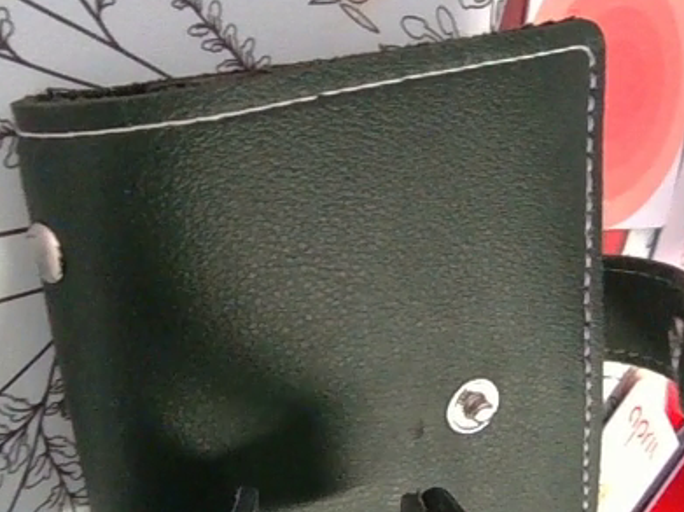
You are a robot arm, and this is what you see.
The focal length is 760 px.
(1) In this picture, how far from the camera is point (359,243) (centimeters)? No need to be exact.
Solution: Approx. 9 centimeters
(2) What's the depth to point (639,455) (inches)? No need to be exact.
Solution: Approx. 7 inches
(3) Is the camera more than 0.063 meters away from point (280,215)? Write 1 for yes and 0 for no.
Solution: 1
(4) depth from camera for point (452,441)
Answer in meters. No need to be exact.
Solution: Approx. 0.11 meters
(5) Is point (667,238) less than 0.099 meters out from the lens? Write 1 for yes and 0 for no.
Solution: 0
